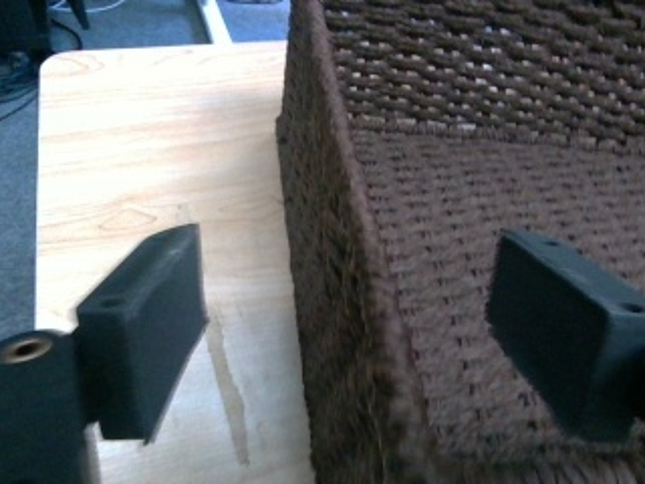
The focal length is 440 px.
Question: From this vantage point, how far off is the spot at pixel (226, 39)? In cm, please. Just the number.
Answer: 151.2

Question: What's the depth to the spot at pixel (33, 164)? In cm, please. Just the number.
Answer: 108.7

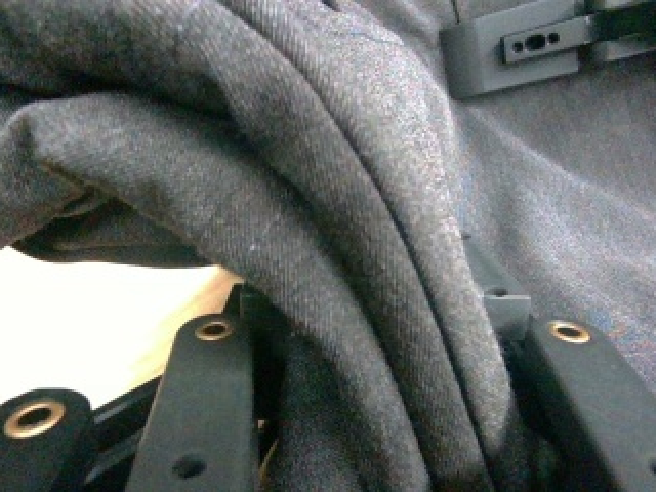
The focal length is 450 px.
Question: From this vantage point, how far off is the spot at pixel (177, 195)? In cm, please. Just the number.
Answer: 6.3

Question: What's the depth to the spot at pixel (628, 404)? In cm, please. Just the number.
Answer: 5.9

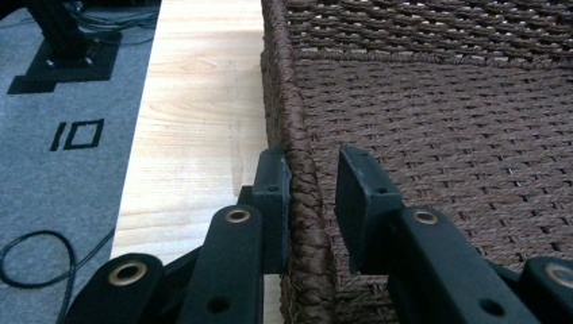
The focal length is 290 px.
Question: From this vantage point, how far off is the spot at pixel (75, 60)? In cm, please. Just the number.
Answer: 119.4

Question: What's the depth to the spot at pixel (102, 69)? In cm, please. Just the number.
Answer: 117.6

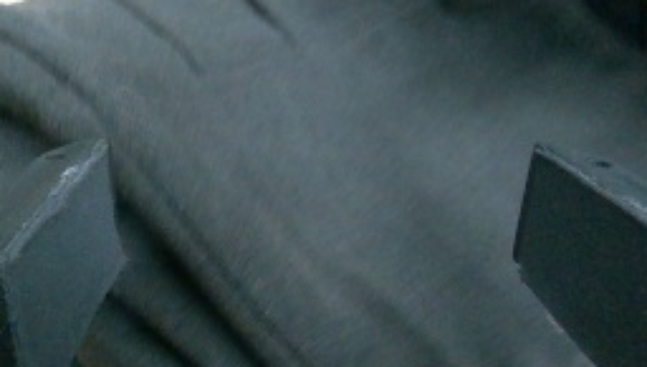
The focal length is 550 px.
Question: From this vantage point, how far off is the spot at pixel (1, 24)? In cm, please. Just the number.
Answer: 11.1

Question: What's the depth to the spot at pixel (602, 353)? In cm, please. Just the number.
Answer: 8.6

